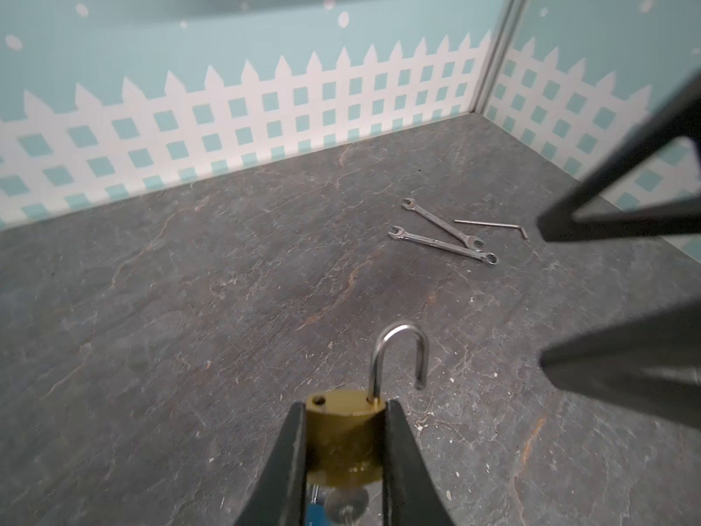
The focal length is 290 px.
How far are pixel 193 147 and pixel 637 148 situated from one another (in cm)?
59.3

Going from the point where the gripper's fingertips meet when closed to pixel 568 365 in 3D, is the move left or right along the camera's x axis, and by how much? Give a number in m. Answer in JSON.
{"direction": "right", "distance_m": 0.076}

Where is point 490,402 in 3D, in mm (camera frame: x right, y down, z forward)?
(154, 143, 332)

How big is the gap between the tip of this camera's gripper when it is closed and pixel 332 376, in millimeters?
253

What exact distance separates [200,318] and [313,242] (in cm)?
18.5

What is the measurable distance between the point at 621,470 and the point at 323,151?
597 millimetres

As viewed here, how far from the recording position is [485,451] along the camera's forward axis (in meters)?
0.305

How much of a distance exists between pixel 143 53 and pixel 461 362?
58.8cm

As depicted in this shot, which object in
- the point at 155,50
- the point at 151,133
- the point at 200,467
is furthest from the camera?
the point at 151,133

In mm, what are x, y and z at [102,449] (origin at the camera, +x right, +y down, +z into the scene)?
(-241, 169, 282)

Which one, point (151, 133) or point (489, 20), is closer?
point (151, 133)

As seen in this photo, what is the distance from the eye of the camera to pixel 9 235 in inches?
16.86

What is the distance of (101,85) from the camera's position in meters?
0.409

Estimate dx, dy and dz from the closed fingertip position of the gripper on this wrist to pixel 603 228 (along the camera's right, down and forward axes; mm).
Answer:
(128, -64, 52)

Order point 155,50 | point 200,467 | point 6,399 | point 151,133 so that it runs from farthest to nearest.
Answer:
point 151,133 → point 155,50 → point 6,399 → point 200,467

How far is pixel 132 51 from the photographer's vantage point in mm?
401

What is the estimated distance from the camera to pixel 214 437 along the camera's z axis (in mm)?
295

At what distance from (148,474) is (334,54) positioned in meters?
0.628

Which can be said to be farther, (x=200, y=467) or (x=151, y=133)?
(x=151, y=133)

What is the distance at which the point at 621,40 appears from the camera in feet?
1.664

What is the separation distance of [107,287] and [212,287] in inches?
5.56

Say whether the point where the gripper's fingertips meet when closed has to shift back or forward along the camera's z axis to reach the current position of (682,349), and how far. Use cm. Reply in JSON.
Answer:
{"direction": "back", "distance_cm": 2.0}

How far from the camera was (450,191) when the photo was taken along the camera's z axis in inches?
21.59

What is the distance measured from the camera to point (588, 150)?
0.604 m

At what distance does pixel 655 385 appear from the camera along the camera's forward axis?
9.3cm

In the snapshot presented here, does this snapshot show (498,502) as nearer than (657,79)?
Yes

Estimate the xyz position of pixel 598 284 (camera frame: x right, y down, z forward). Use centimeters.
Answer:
(36.1, 2.8, 44.0)
